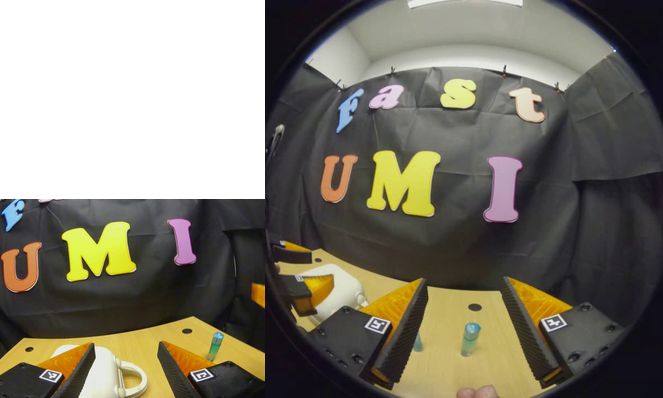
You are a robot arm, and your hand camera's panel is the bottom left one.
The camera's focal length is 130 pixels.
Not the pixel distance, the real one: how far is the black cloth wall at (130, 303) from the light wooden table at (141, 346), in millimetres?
245 millimetres

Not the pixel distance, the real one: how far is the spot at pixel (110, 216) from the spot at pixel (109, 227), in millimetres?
75 millimetres

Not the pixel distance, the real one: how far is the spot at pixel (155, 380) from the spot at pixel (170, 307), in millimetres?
461 millimetres

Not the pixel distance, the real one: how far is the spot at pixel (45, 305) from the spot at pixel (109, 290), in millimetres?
358 millimetres

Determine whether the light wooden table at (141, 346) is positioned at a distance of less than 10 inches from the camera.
nope

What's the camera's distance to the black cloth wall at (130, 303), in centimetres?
64.0 centimetres

